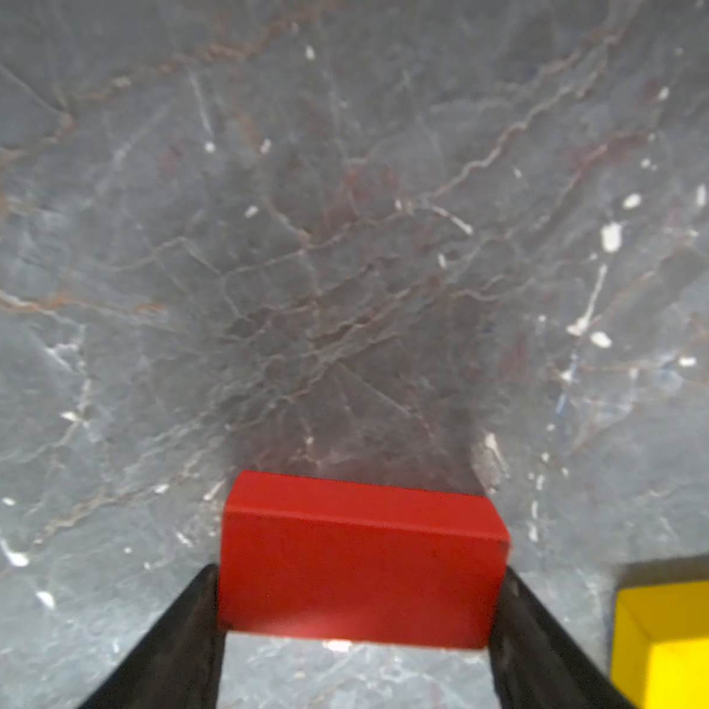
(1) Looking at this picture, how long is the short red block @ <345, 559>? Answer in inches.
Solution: 2.3
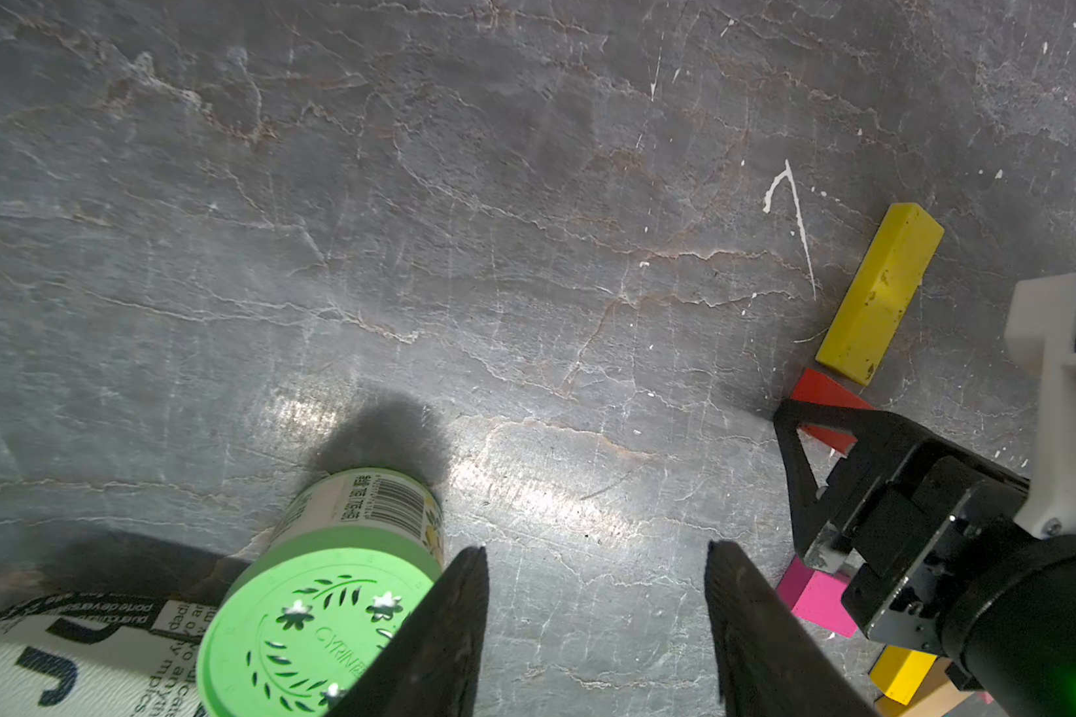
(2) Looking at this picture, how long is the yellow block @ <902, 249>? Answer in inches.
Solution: 3.5
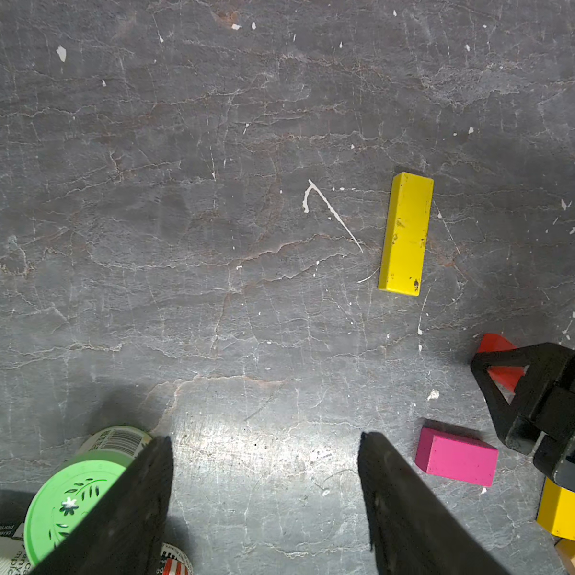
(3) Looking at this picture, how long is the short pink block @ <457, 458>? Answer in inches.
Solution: 2.5
